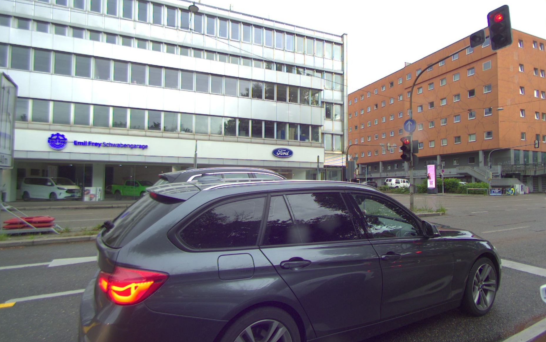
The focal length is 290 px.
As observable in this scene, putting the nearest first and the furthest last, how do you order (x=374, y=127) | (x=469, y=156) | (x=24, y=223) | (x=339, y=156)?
(x=24, y=223)
(x=339, y=156)
(x=469, y=156)
(x=374, y=127)

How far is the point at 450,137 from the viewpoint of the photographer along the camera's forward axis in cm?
5649

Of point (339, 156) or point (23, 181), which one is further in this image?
point (339, 156)

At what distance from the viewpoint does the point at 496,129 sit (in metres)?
48.9

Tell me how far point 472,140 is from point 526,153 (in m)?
9.59

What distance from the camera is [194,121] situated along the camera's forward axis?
27.5 m

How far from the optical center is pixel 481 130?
2011 inches

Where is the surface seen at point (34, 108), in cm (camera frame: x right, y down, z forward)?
(-1891, -478, 2305)

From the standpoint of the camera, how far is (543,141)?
53841 millimetres

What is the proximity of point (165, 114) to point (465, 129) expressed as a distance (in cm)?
5325

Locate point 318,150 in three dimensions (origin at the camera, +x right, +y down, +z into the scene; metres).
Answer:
(4.50, -1.97, 28.72)

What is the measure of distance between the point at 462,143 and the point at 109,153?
57966 millimetres

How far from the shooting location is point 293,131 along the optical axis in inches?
1113

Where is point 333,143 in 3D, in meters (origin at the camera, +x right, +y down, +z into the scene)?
(7.57, -3.23, 35.73)

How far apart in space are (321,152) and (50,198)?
23.1 m

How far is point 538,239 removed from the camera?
7.10 m

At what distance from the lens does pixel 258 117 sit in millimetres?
26761

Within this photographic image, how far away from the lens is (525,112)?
171 ft

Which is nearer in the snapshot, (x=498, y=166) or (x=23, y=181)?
(x=23, y=181)

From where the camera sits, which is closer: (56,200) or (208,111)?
(56,200)

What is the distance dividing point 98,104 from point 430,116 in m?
60.7

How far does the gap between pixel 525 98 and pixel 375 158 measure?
31.6 m

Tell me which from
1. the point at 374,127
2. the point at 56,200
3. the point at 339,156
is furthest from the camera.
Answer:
the point at 374,127
